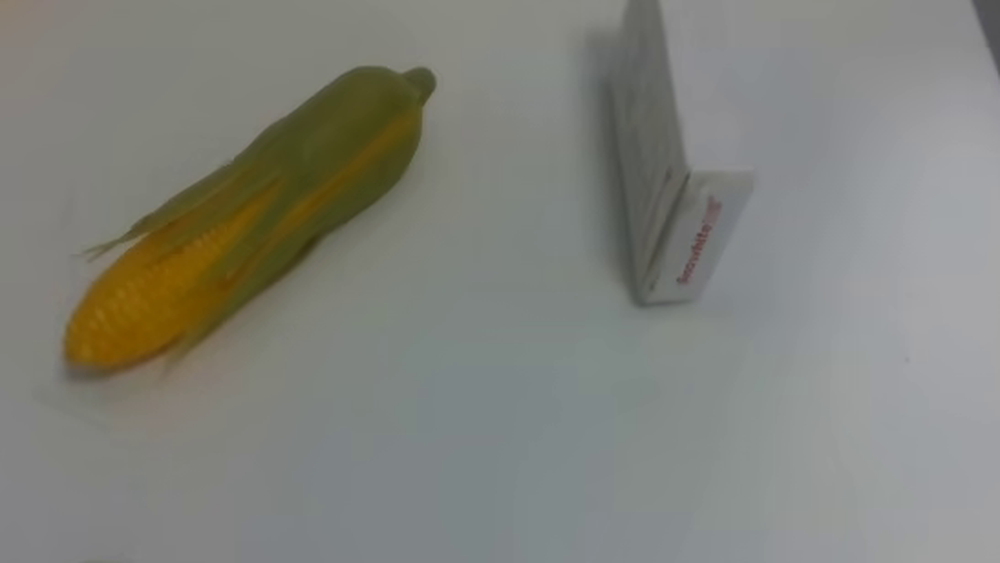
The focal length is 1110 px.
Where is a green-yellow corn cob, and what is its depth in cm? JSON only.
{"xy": [247, 203], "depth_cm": 44.4}
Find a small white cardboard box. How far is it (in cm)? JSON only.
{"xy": [673, 167], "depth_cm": 43.8}
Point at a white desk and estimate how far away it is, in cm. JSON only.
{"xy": [547, 534], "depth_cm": 41.5}
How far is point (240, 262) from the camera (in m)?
0.444
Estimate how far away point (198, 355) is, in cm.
45.3
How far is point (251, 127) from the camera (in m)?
0.526
